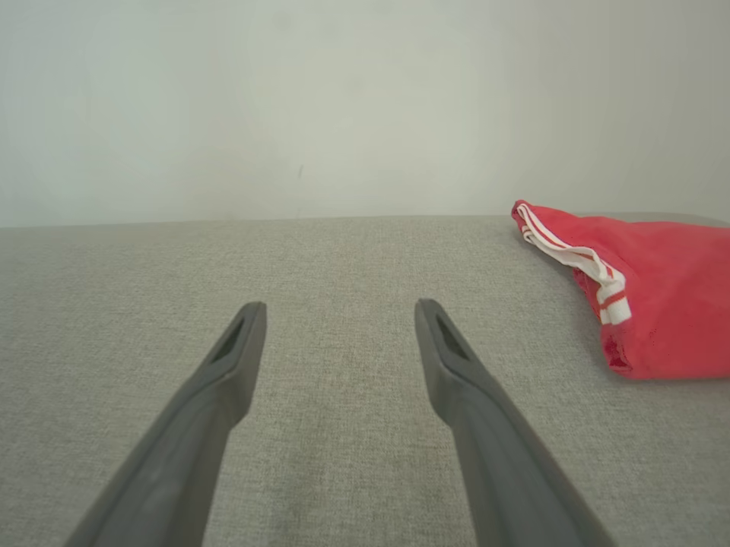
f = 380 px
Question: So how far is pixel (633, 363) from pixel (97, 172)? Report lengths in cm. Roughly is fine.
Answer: roughly 67 cm

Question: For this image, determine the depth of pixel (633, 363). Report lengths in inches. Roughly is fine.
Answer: roughly 7 in

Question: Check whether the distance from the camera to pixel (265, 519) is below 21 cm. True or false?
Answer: true

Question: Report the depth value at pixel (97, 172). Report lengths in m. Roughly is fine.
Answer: roughly 0.55 m

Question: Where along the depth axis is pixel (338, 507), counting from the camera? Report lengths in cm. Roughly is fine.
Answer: roughly 14 cm

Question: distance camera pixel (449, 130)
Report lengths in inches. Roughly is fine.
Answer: roughly 19 in

